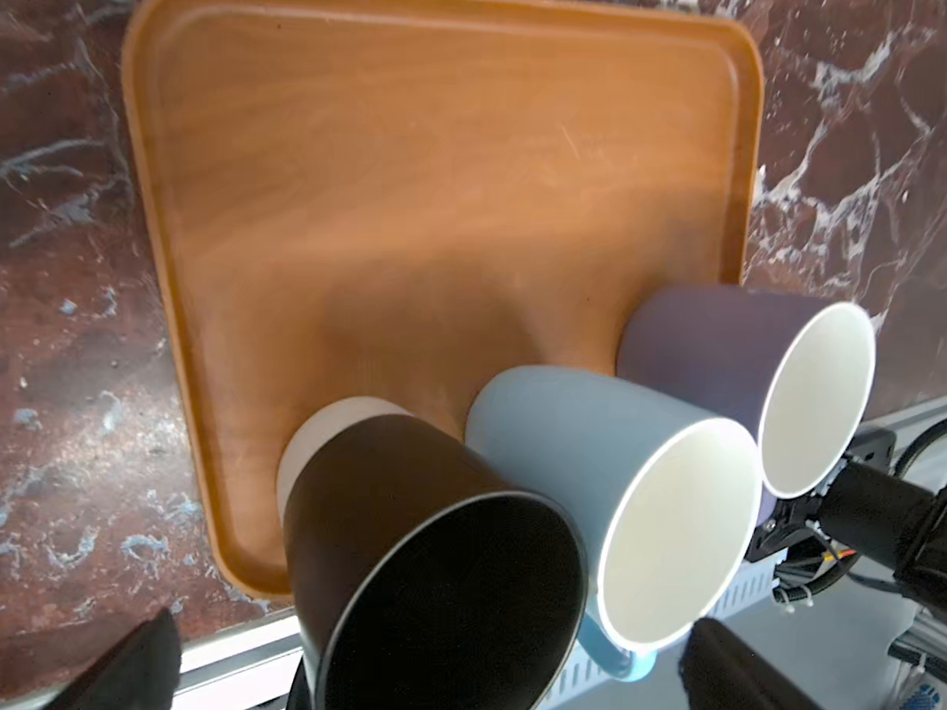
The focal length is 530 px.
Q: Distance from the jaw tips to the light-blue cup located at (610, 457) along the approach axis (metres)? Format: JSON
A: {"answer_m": 0.079}
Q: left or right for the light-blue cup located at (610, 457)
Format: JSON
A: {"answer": "right"}
